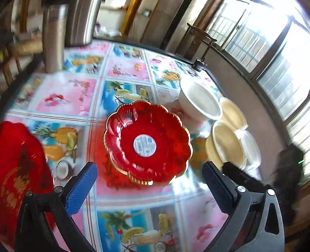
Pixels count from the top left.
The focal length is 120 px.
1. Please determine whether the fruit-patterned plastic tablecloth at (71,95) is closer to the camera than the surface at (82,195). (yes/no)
no
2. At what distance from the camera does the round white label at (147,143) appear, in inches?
9.8
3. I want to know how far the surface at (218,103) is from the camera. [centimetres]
36.2
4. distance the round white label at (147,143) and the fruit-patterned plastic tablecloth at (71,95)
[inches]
8.3
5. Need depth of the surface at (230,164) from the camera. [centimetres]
13.3
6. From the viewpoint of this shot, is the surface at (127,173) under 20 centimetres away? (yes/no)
yes
